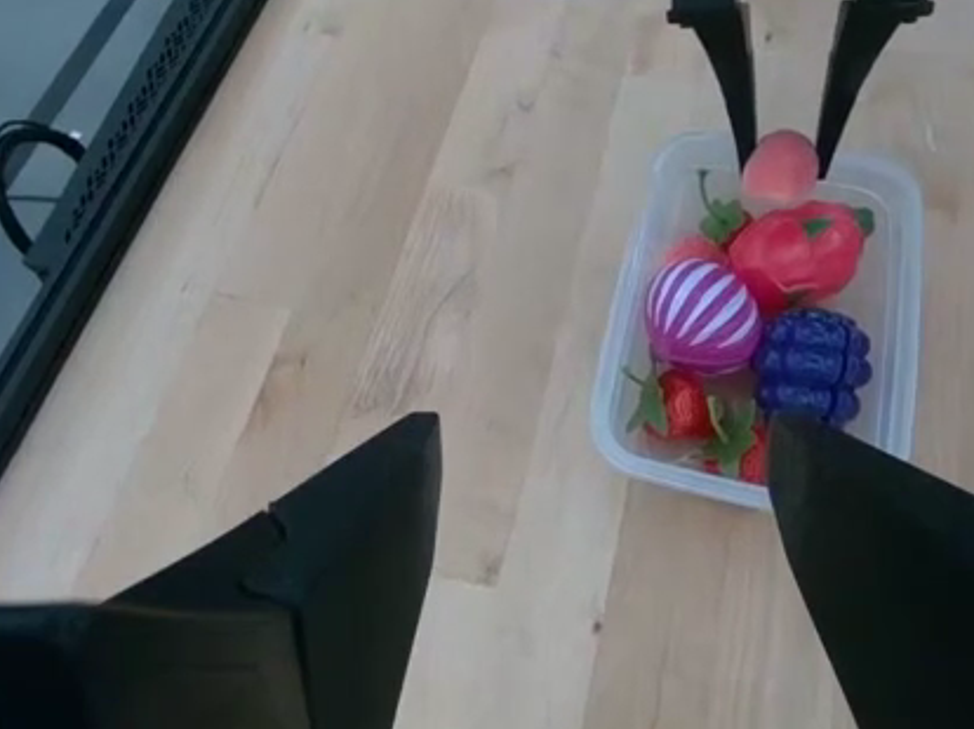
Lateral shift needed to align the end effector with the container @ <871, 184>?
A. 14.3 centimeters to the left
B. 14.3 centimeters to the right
B.
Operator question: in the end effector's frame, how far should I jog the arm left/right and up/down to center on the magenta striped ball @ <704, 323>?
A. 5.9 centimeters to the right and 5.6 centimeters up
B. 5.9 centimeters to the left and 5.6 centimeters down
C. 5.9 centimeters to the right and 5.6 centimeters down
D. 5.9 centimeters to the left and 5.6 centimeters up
C.
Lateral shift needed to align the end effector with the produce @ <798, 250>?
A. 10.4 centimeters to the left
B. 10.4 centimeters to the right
B.
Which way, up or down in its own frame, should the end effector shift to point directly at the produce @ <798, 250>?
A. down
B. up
A.
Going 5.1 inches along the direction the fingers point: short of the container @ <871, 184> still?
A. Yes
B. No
A.
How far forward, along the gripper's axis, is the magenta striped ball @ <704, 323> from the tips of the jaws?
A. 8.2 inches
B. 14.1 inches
A.
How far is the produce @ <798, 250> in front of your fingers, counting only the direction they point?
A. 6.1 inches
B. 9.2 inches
B.
